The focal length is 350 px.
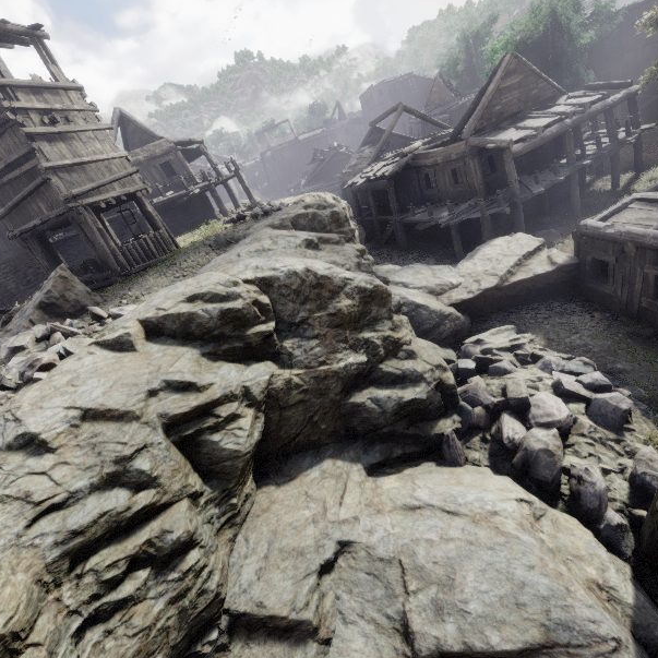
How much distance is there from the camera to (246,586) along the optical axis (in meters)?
5.93

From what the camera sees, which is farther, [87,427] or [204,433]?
[204,433]

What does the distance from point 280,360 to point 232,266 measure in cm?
298

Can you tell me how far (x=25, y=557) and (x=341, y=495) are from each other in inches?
203

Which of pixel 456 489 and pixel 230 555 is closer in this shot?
pixel 230 555

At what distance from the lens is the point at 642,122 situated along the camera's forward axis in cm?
3036

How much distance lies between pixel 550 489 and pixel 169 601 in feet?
24.2

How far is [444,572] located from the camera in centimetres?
587

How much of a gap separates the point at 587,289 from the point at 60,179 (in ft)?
63.3

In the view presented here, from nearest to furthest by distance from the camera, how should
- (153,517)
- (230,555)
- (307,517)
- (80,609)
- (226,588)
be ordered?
(80,609) < (153,517) < (226,588) < (230,555) < (307,517)

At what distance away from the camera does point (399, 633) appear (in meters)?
5.59

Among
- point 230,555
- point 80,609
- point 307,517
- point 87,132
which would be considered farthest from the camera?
point 87,132

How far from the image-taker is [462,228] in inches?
842

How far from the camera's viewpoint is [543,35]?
91.4ft

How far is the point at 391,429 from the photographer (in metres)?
8.88

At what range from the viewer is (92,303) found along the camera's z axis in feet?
34.5

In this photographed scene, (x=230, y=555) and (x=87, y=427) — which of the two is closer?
(x=87, y=427)

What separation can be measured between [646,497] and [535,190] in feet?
49.7

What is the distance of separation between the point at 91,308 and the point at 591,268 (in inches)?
630

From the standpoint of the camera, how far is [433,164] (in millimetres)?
20915

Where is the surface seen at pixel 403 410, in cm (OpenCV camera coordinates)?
(185, 203, 866)

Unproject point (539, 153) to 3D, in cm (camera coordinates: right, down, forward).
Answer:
(1224, -1020, 2014)

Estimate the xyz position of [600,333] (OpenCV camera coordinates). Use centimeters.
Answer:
(910, 15, 1160)
